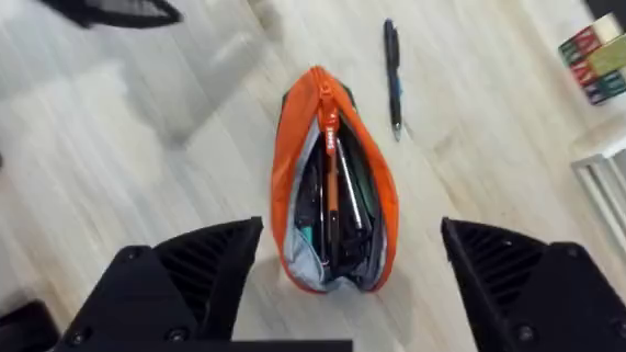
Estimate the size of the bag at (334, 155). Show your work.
Real span ≈ 20.4 cm
Edge pixels: (334, 79), (334, 287)
Apparent span = 287 - 79 = 208 px
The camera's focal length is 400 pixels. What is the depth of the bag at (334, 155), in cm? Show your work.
Distance from the camera = focal length * real span / apparent span = 400 * 20.4 / 208 = 39.2 cm
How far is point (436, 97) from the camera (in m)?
0.48
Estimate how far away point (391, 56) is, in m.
0.47
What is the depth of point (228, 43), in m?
0.44
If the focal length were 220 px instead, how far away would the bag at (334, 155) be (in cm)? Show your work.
Distance from the camera = focal length * real span / apparent span = 220 * 20.4 / 208 = 21.6 cm
